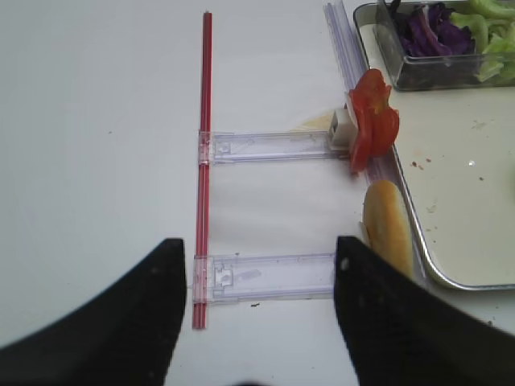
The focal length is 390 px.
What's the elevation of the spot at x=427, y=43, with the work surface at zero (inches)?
The spot at x=427, y=43 is 1.2 in above the work surface.
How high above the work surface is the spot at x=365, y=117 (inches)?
Measured up from the work surface, the spot at x=365, y=117 is at 2.0 in.
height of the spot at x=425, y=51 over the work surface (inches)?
Relative to the work surface, the height of the spot at x=425, y=51 is 1.1 in.
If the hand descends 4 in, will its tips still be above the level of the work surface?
yes
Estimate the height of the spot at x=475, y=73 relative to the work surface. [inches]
Relative to the work surface, the height of the spot at x=475, y=73 is 0.8 in.
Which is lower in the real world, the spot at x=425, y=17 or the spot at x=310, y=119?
Of the spot at x=425, y=17 and the spot at x=310, y=119, the spot at x=310, y=119 is lower.
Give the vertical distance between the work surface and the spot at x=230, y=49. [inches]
Relative to the work surface, the height of the spot at x=230, y=49 is 0.0 in.
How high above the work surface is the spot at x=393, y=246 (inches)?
Measured up from the work surface, the spot at x=393, y=246 is at 3.6 in.
